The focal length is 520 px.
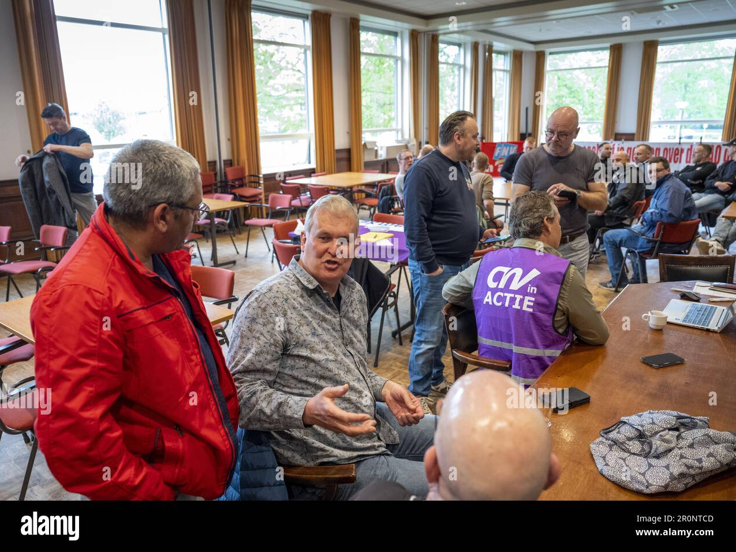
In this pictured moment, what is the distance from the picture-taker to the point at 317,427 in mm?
1629

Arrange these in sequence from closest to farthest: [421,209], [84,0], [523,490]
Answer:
1. [523,490]
2. [421,209]
3. [84,0]

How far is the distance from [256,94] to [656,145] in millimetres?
7487

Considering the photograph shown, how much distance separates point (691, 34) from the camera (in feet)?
43.2

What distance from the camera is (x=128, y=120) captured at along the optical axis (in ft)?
25.5

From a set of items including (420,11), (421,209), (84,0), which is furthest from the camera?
(420,11)

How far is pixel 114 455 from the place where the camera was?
3.84ft

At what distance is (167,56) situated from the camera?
798cm

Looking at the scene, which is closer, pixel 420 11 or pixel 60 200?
pixel 60 200

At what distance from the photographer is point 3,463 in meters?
2.75

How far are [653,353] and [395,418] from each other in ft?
3.48

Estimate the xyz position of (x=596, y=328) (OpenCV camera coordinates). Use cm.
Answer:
(91, 21, 207)

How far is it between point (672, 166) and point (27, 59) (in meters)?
10.3

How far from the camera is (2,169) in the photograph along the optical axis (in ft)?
21.0

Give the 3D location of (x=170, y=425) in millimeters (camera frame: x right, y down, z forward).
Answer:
(-499, 379, 1313)

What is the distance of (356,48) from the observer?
1059cm

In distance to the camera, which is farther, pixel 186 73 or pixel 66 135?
pixel 186 73

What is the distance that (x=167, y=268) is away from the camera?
1.48 m

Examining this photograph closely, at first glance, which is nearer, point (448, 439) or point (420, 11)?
point (448, 439)

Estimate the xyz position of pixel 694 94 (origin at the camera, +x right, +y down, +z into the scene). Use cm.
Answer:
(874, -486, 1392)

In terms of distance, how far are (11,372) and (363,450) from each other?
335cm

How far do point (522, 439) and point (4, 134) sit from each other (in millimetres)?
7582

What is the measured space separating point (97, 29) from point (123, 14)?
0.46m
